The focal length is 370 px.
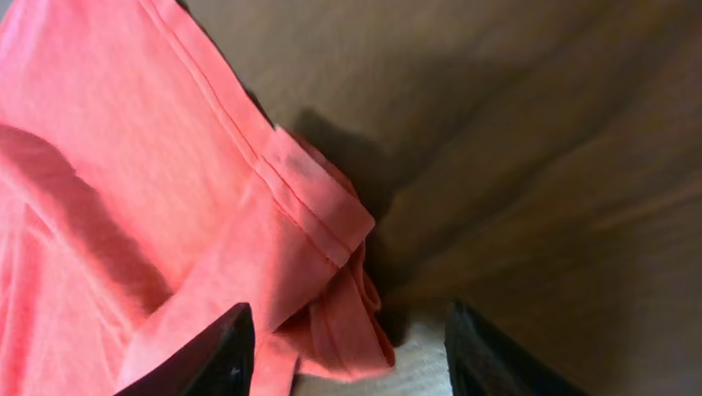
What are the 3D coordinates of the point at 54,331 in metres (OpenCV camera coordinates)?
(-0.184, 0.083, 0.222)

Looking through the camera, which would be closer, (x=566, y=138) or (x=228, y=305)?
(x=566, y=138)

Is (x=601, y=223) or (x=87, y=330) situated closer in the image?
(x=601, y=223)

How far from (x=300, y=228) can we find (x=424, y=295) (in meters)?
0.045

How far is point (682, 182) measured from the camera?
3.48 inches

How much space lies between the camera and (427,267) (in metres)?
0.116

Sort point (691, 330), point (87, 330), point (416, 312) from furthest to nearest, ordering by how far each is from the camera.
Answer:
point (87, 330) → point (416, 312) → point (691, 330)

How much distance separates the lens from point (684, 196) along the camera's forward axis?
88mm

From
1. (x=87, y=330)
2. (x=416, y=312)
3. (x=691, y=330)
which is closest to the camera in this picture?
(x=691, y=330)

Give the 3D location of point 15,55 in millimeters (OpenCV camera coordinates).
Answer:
(-248, -105, 264)

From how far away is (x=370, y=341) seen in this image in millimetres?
110

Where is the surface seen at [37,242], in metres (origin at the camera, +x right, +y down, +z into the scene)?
(-0.206, 0.029, 0.235)

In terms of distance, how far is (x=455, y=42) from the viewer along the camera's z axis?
0.116m

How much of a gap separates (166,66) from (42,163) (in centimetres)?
11.2

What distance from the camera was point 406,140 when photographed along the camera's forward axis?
0.401ft

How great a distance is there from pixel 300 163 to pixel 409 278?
0.051m

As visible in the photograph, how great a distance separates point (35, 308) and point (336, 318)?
0.774 ft

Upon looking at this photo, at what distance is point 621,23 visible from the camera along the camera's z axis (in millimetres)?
96

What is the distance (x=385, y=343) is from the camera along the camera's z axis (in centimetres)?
11.3

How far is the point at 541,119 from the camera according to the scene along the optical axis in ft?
0.339

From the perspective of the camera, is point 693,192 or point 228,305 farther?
point 228,305

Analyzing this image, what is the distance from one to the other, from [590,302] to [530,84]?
62 millimetres
